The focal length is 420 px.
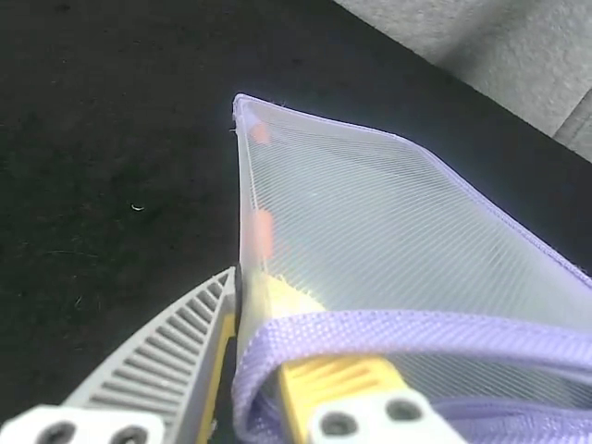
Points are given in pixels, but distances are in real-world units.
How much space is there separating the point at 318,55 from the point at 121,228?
7.88 inches

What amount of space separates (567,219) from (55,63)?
36.5 centimetres

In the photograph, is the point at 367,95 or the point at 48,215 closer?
the point at 48,215

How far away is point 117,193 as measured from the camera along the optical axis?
0.236m

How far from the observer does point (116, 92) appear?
0.877 ft

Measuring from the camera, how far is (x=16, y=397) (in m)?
0.182

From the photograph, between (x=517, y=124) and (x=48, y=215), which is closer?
(x=48, y=215)

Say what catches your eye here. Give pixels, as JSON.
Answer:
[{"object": "pouch", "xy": [399, 231]}]

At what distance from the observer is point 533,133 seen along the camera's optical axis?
1.116 feet

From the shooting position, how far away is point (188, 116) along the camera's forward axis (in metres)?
0.272

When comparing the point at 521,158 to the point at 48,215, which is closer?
the point at 48,215

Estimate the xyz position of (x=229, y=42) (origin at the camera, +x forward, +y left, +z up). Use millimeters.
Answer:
(311, 41, 128)

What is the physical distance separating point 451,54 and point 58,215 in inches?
12.40

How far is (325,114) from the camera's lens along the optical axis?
11.80 inches

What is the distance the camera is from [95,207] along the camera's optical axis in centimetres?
22.9

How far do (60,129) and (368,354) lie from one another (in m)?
0.229

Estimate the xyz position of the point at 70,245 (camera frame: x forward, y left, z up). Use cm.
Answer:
(21.7, 11.1, -1.5)

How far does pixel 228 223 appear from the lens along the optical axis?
24.4 cm
